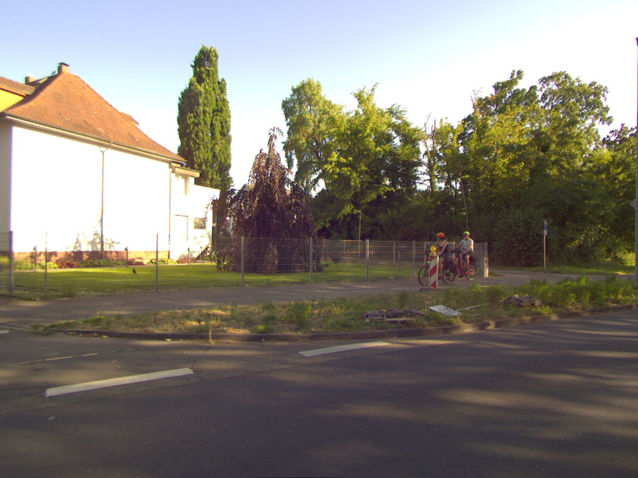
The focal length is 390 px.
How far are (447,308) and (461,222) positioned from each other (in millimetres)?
28187

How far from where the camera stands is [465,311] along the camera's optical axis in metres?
7.70

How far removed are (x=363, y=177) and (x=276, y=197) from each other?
71.2 ft

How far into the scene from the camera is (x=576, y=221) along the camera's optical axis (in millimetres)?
30905

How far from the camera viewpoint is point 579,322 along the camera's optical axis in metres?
7.81

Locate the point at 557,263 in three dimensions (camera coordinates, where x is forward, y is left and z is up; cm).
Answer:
(2755, -1628, -161)

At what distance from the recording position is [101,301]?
27.6ft

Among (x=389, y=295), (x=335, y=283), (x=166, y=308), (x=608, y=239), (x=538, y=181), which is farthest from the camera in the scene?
(x=608, y=239)

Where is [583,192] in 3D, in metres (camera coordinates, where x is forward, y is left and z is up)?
(31.06, -20.34, 3.43)

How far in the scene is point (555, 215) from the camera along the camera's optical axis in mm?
31841

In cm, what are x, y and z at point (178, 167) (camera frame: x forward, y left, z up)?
(2767, 1009, 495)

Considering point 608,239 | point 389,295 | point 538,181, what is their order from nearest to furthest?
point 389,295, point 538,181, point 608,239

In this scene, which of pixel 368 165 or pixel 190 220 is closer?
pixel 190 220

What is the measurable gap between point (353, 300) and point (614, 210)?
3932cm

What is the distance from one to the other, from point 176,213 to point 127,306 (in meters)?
21.4

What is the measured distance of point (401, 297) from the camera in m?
8.06

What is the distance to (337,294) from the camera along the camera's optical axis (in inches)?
386

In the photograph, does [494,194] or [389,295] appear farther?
[494,194]

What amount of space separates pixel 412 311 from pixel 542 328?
7.50ft

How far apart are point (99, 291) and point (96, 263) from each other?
445 inches

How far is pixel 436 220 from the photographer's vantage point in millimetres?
33182

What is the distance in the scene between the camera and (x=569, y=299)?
389 inches

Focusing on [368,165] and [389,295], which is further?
[368,165]
